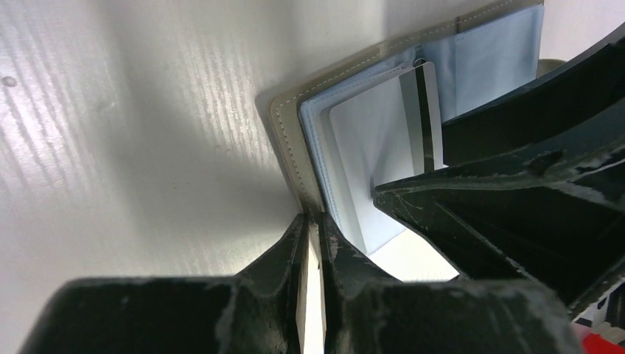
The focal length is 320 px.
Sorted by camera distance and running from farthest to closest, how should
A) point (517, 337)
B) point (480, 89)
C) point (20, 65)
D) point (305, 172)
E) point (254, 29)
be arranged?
point (480, 89) → point (305, 172) → point (254, 29) → point (20, 65) → point (517, 337)

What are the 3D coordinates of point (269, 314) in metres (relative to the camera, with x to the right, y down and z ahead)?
(-0.007, 0.020, 0.047)

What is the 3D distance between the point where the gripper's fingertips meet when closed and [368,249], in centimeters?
3.8

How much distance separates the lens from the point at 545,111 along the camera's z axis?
0.12 m

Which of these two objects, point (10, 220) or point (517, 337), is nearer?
point (517, 337)

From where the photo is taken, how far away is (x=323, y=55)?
0.13 m

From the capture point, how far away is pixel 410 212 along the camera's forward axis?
13.2 centimetres

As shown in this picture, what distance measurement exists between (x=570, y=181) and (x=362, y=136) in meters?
0.08

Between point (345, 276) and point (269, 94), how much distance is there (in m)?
0.08

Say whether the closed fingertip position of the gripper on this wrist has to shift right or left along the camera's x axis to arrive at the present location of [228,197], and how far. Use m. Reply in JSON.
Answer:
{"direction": "left", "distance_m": 0.034}

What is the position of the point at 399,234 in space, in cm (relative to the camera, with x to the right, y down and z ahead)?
(5.0, 3.5, 19.4)

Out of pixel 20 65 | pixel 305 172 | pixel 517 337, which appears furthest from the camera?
pixel 305 172

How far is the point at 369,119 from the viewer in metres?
0.14

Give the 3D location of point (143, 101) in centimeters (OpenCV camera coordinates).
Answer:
(-5.5, -2.4, 10.0)

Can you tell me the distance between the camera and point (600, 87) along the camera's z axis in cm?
10.6

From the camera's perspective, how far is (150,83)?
10.0 cm

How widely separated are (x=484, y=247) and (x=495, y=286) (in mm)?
87

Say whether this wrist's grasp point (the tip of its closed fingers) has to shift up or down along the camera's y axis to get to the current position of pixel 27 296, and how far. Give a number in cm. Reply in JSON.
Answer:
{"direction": "down", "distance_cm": 2.0}

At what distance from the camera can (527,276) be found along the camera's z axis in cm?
9.8

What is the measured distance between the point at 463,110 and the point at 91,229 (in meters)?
0.17

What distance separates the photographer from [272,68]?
11.8cm

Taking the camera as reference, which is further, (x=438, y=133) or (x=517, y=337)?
(x=438, y=133)

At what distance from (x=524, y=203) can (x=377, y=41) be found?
88 millimetres

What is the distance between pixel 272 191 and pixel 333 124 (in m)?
0.04

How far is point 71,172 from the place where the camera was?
0.319 feet

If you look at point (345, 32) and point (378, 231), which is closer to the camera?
point (345, 32)

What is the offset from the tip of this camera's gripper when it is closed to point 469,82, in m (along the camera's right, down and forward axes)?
(0.077, -0.066, 0.006)
